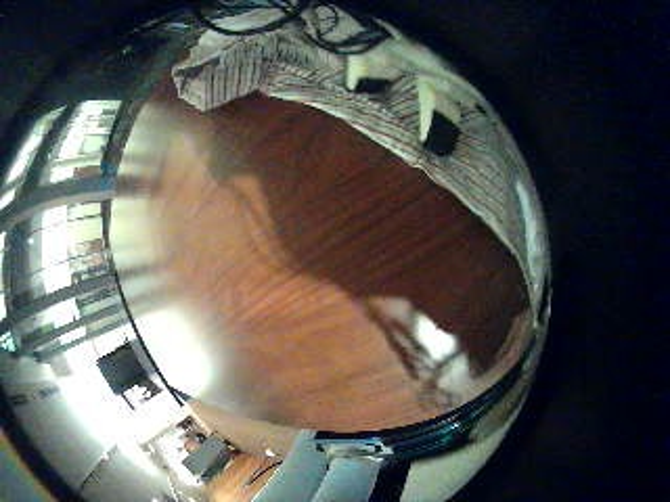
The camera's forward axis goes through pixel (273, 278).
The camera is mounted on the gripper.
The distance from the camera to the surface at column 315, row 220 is 68 millimeters.
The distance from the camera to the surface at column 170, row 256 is 144 millimeters.
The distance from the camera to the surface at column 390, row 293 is 58 millimeters.
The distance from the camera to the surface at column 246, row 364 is 124 millimeters.
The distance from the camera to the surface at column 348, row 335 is 73 millimeters.
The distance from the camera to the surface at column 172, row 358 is 250 millimeters.
